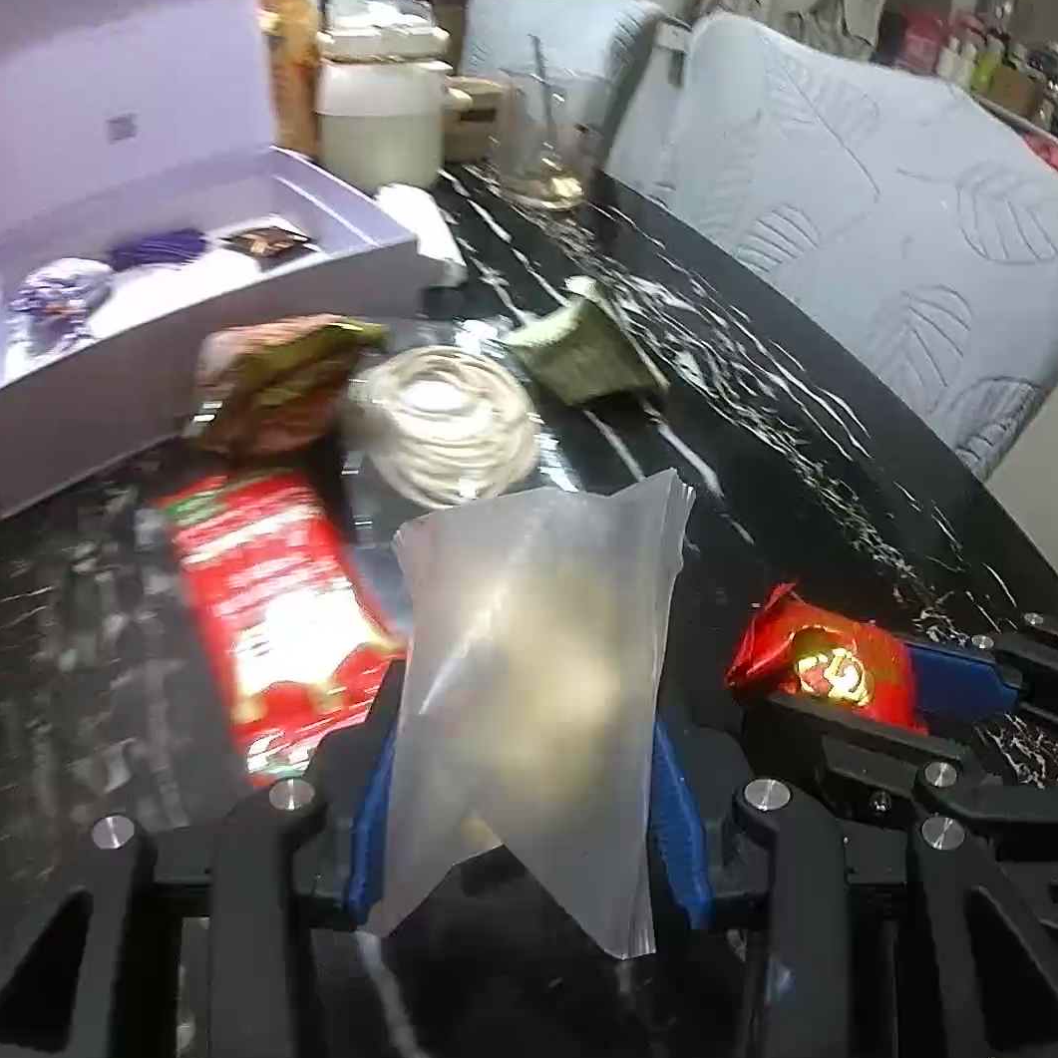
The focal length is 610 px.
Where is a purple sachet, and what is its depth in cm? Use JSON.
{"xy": [61, 299], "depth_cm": 26.3}
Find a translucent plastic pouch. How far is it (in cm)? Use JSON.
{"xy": [540, 643], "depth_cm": 10.7}
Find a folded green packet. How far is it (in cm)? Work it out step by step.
Location: (585, 344)
Endpoints: (538, 388), (623, 330)
Size in pixels = sqrt((623 - 538)^2 + (388 - 330)^2) = 103 px
True size: about 4.5 cm
Distance from the camera = focal length * true size / size in pixels = 610 * 4.5 / 103 = 26.7 cm
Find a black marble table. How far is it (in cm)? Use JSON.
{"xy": [775, 434], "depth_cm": 27.8}
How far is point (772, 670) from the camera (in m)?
0.13
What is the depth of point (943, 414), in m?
0.35
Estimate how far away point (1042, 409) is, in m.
0.30
